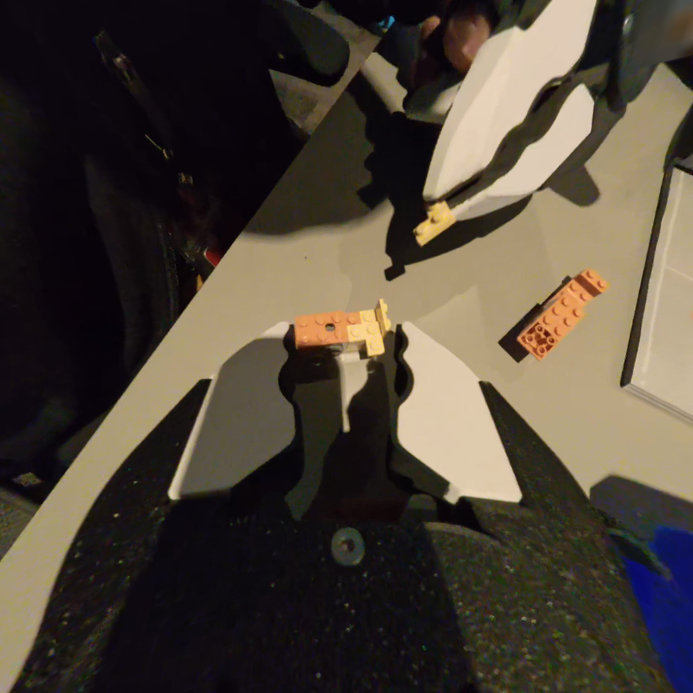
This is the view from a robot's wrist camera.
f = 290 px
Between the spot at (333, 479) and the spot at (537, 204), which is further from where the shot was taken? Answer: The spot at (537, 204).
From this vantage point, how far off is the spot at (47, 415)? Answer: 16.4 centimeters.
Kindly provide the distance between the spot at (271, 52) and the spot at (395, 493). Answer: 43.6 centimeters.
Give me the range from the camera to the spot at (164, 401). Answer: 14.4 centimeters.
